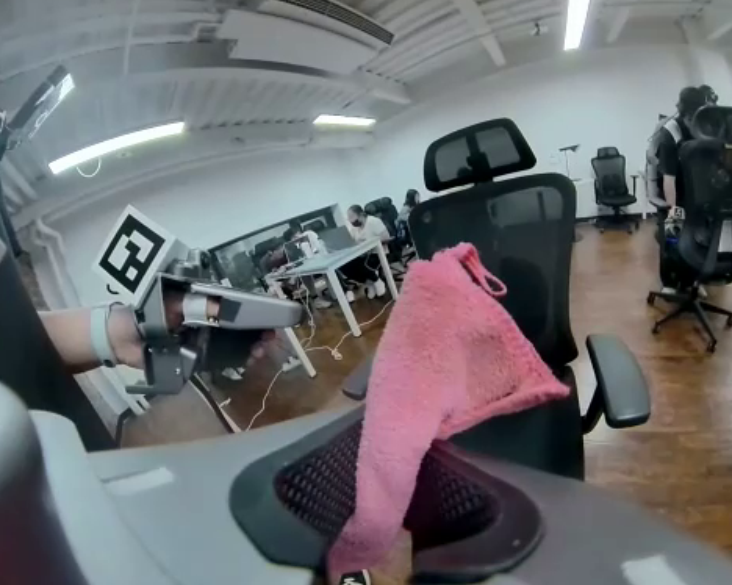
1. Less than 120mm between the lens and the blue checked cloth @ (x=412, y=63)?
I don't see any blue checked cloth in this image.
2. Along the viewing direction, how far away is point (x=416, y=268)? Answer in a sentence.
The distance between the lens and point (x=416, y=268) is 100mm.
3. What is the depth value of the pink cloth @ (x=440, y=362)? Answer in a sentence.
The depth at the pink cloth @ (x=440, y=362) is 86mm.
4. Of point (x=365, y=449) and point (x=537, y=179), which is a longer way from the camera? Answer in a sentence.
In this photo, of point (x=365, y=449) and point (x=537, y=179), the more distant one is point (x=537, y=179).
